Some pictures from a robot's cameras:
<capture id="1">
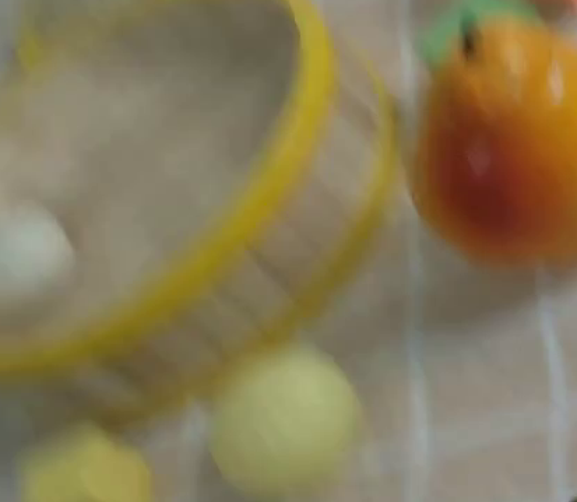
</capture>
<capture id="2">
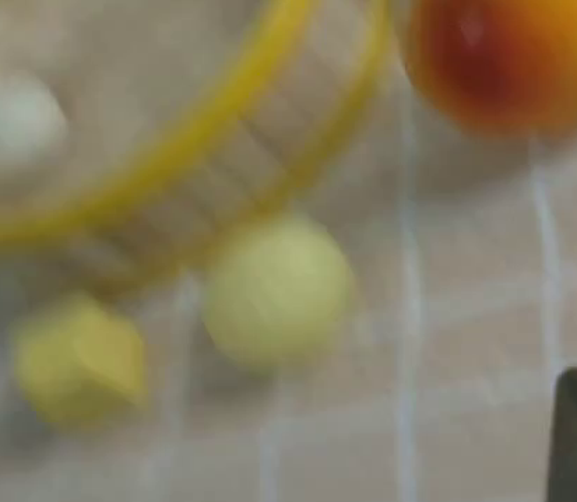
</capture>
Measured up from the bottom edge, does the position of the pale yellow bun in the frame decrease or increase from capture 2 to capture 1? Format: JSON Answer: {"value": "decrease"}
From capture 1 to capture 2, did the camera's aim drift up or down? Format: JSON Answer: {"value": "down"}
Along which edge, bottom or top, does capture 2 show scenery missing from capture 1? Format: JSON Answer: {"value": "bottom"}
